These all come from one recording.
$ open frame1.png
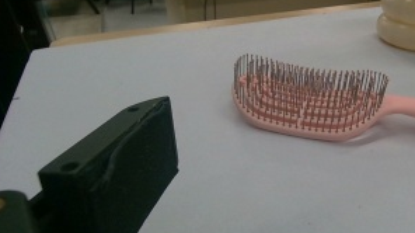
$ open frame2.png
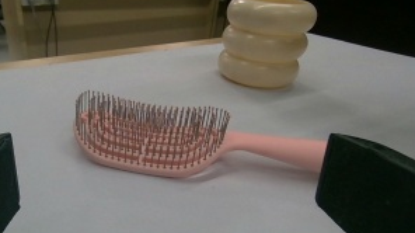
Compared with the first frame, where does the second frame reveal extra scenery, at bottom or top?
top
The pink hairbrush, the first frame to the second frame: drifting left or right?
left
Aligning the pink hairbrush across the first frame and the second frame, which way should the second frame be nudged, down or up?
up
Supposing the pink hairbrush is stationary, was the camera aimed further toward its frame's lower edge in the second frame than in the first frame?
no
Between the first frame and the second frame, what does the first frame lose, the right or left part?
right
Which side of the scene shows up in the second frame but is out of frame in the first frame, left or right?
right
